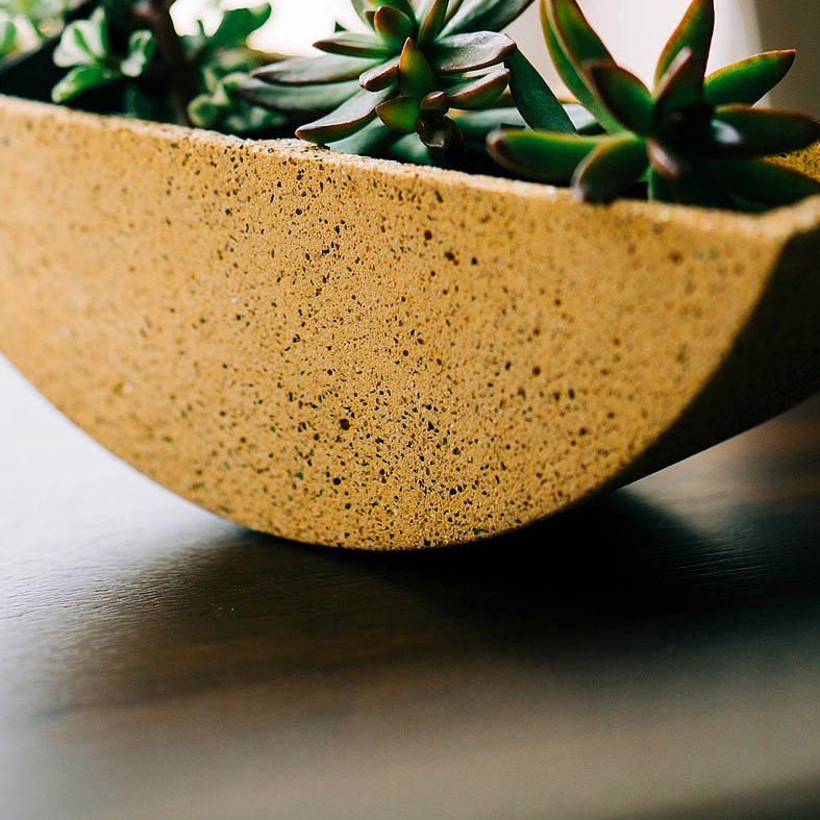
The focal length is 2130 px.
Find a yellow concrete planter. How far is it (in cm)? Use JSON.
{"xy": [398, 303], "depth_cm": 45.5}
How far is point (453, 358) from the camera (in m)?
0.452
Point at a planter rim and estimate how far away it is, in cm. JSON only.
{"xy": [401, 170], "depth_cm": 44.6}
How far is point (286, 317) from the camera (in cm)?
47.1
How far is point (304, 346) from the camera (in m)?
0.471
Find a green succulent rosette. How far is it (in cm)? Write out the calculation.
Location: (662, 120)
Endpoints: (496, 132), (819, 139)
Size in the image = √((819 − 496)² + (139 − 132)²) = 323 px
Physical size ≈ 6.5 cm
Depth = focal length × physical size ÷ size in the image = 2130 × 6.5 ÷ 323 = 42.9 cm
